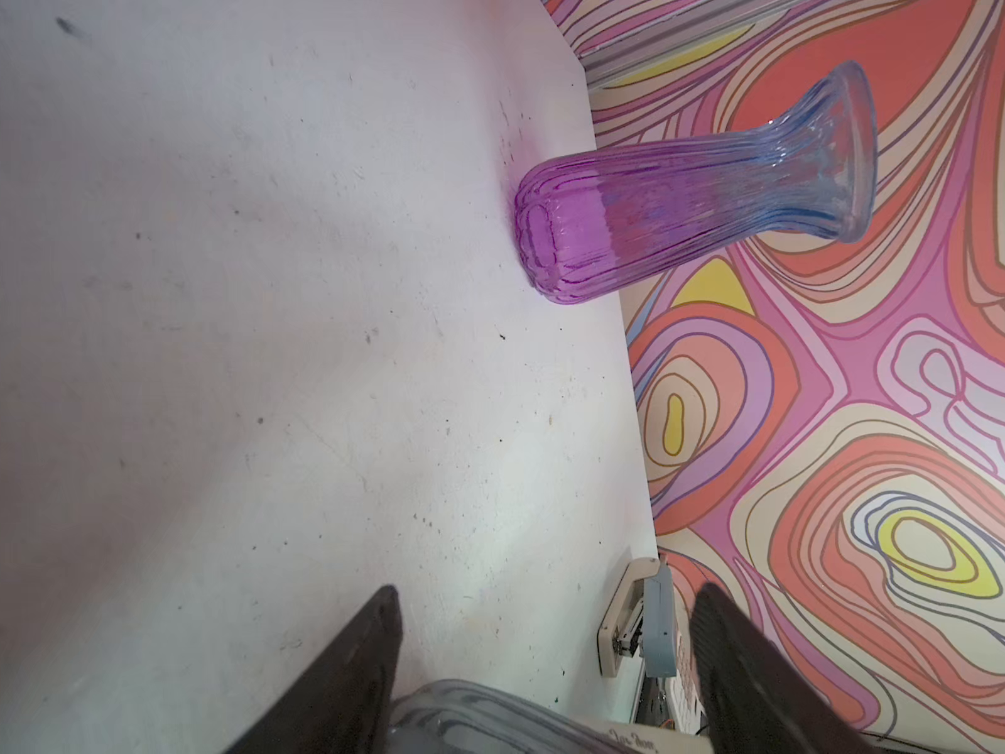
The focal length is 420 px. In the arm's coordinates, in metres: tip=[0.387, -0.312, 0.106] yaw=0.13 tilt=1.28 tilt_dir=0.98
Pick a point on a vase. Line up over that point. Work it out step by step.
Vase: pixel (621, 213)
Going straight down, the gripper lands at: (269, 593)
Offset right in the image: about 0.152 m
Offset up in the image: about 0.215 m
Image right, in the arm's axes = (cos(yaw), sin(yaw)) = (cos(0.13), sin(0.13)) = (0.992, 0.130)
Image up, in the arm's axes = (-sin(yaw), cos(yaw)) = (-0.130, 0.992)
Move = offset right * image right + offset up * image up = 0.152 * (0.992, 0.130) + 0.215 * (-0.130, 0.992) = (0.123, 0.233) m
Goal = tip + move = (0.387, -0.312) + (0.123, 0.233) = (0.510, -0.079) m
Length of the move = sqrt(0.123^2 + 0.233^2) = 0.263 m
Lined up before the move (within 0.02 m)? 0.263 >= 0.02, so no
